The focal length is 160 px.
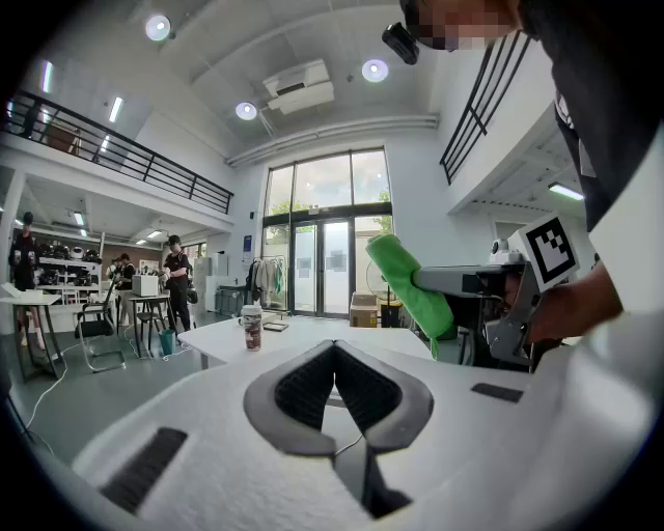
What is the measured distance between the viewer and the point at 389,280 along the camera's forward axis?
19.7 cm

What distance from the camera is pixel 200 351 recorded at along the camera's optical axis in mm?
489

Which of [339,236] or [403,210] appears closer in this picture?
[403,210]

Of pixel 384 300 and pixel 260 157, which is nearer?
pixel 384 300

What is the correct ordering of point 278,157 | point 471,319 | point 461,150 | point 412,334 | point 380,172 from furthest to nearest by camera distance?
point 278,157 → point 380,172 → point 461,150 → point 412,334 → point 471,319

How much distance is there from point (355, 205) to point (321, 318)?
2816mm

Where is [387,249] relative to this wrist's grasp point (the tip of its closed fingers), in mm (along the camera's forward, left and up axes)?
(78, -60, 71)

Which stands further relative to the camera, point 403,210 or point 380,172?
point 380,172

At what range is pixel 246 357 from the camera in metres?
0.502

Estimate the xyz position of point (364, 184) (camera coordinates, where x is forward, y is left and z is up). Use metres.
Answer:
(3.606, -0.801, 1.988)

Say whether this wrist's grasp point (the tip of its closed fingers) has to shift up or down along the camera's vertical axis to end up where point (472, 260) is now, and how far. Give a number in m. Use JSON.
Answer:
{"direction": "up", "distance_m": 0.118}

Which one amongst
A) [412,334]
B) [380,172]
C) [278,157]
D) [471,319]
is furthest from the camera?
[278,157]

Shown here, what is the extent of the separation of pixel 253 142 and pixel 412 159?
15.737 ft

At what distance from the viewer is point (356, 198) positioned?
3626 millimetres

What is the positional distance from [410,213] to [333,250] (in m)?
1.914

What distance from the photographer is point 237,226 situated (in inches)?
162.10

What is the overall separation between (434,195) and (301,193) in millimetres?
3295

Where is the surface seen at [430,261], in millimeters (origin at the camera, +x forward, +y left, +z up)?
(2882, -1980, 42)

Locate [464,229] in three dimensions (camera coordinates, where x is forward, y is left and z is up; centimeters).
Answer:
(270.4, -278.8, 72.5)

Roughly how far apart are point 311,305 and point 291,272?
987mm

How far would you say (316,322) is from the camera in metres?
3.383

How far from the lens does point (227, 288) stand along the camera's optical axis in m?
3.598

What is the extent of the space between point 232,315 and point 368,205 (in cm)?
412.9

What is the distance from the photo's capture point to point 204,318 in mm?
3106

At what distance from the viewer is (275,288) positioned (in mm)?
3526

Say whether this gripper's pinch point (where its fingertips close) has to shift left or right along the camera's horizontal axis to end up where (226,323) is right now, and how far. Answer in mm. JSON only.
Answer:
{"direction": "left", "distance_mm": 706}

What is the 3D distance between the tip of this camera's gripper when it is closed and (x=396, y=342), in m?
0.705
